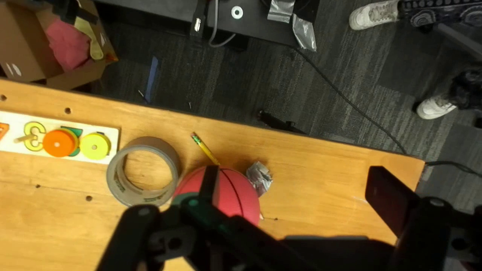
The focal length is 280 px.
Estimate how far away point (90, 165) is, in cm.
39.8
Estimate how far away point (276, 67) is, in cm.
127.9
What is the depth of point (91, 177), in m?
0.403
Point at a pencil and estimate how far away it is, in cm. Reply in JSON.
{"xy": [194, 136], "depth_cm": 40.2}
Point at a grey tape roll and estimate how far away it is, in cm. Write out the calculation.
Location: (128, 193)
Opposite edges: (107, 171), (179, 170)
Size in pixels = √((179 - 107)² + (171 - 170)²) = 72 px
Actual size ≈ 9.2 cm
Distance = focal length · actual size / size in pixels = 280 · 9.2 / 72 = 35.8 cm
